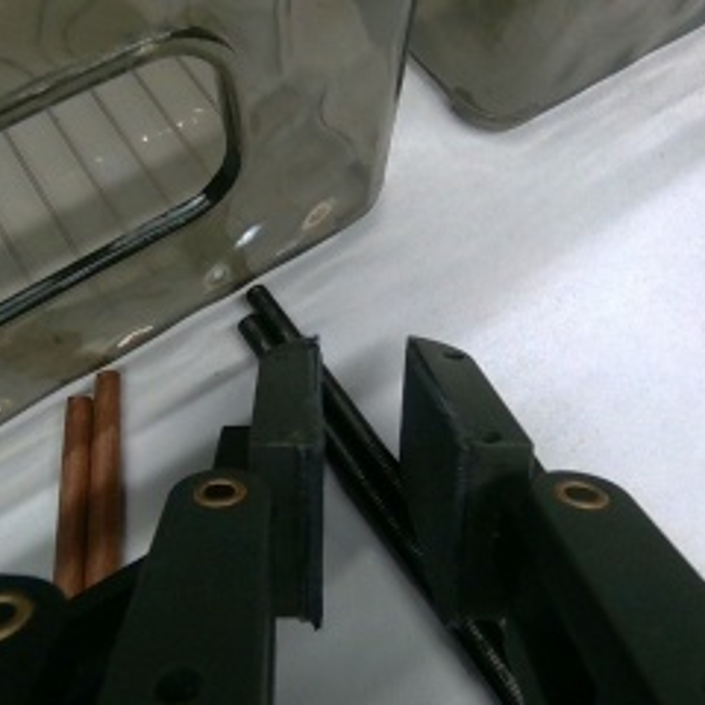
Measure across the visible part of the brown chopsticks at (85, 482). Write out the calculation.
Physical size ≈ 1.1 cm
Edge pixels: (60, 481), (124, 485)
Size in the image = √((124 − 60)² + (485 − 481)²) = 64 px
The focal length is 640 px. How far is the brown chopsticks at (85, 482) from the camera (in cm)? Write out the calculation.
Distance = focal length × physical size ÷ size in the image = 640 × 1.1 ÷ 64 = 11.0 cm
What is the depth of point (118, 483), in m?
0.11
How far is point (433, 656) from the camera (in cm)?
10.3
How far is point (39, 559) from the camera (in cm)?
10.9
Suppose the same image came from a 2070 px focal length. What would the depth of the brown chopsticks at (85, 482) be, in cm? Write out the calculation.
Distance = focal length × physical size ÷ size in the image = 2070 × 1.1 ÷ 64 = 35.6 cm
